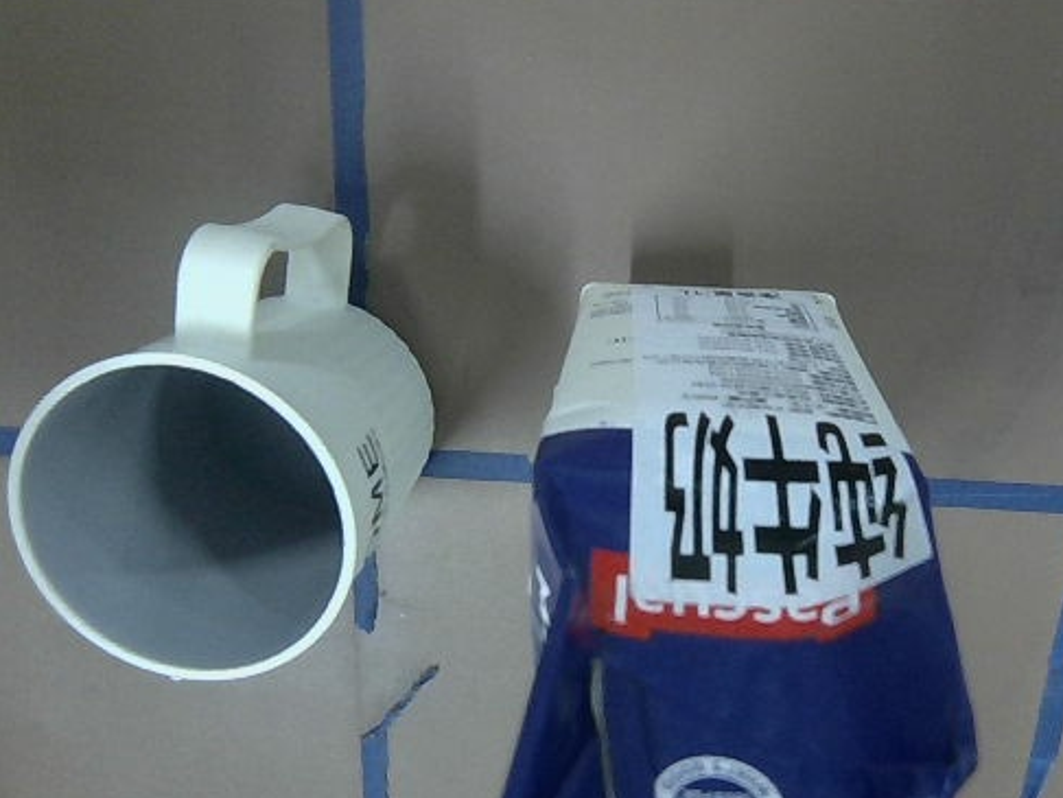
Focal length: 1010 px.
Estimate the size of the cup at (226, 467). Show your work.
Actual span ~ 11.2 cm
Endpoints: (78, 631), (366, 314)
Span in pixels = sqrt((366 - 78)**2 + (631 - 314)**2) = 428 px
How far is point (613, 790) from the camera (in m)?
0.136
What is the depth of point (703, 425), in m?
0.182
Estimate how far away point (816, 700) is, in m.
0.144
